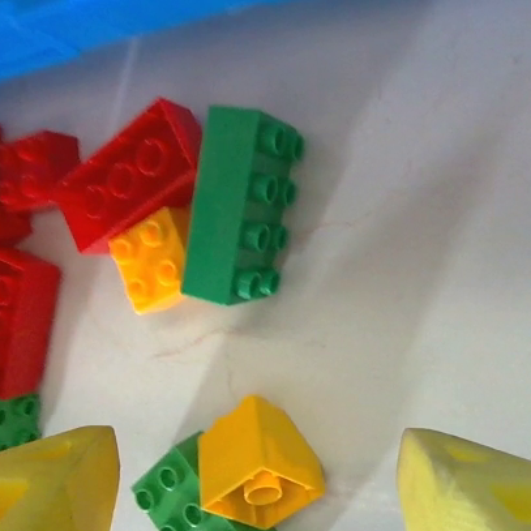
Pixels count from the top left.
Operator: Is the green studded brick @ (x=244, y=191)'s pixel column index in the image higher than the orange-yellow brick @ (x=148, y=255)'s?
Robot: Yes.
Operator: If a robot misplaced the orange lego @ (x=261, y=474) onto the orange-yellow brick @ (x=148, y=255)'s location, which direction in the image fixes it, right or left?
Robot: Right.
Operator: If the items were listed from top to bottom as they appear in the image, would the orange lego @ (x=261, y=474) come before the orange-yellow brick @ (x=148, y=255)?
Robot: No.
